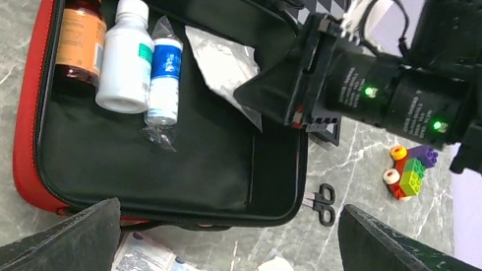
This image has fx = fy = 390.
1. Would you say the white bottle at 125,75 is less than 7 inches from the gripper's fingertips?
Nope
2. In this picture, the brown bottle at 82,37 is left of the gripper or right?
Left
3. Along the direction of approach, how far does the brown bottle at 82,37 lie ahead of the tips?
7.6 inches
